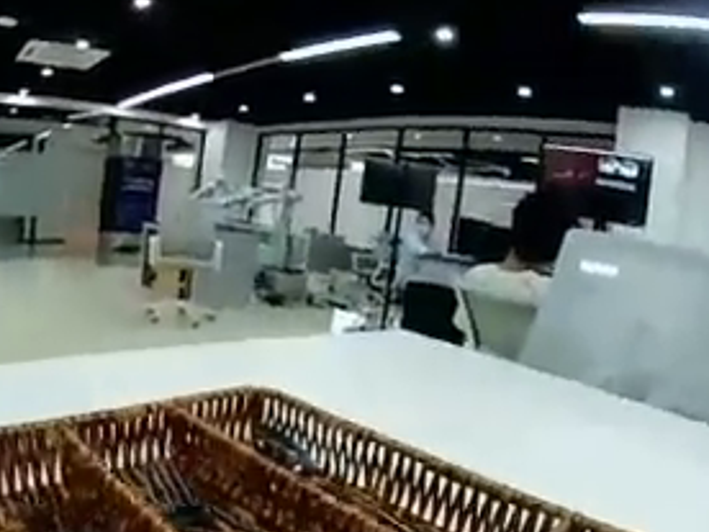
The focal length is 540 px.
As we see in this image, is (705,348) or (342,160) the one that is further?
(342,160)

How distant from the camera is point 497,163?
5335 mm

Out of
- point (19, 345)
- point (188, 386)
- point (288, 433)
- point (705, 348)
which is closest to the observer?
point (288, 433)

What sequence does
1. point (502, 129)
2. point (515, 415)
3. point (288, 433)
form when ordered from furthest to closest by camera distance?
point (502, 129), point (515, 415), point (288, 433)

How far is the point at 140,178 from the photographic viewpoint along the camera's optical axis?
5449 mm

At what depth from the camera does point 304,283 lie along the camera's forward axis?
5384 millimetres

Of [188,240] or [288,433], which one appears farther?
[188,240]

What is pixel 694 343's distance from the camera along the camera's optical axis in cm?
75.9

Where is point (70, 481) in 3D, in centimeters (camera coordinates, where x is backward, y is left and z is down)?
(-27.5, 17.2, 12.5)

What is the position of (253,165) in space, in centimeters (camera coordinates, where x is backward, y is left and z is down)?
(-590.2, 110.3, -113.4)

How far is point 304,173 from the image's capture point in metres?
5.916

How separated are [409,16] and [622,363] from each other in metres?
3.825

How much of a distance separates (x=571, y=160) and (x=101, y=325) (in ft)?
10.833

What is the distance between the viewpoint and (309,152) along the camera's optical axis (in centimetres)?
592.3

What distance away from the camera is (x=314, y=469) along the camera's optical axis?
356mm

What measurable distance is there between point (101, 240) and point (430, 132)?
367.9 centimetres

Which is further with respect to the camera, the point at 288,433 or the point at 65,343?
the point at 65,343

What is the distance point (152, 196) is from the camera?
5.522m

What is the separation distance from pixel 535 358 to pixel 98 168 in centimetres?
572.4

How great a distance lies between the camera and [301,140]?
591.5 cm

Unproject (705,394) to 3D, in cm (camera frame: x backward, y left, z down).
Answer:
(-71.8, -56.3, 17.7)

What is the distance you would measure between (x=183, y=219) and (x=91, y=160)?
199.6cm

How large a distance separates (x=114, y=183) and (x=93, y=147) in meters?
0.623
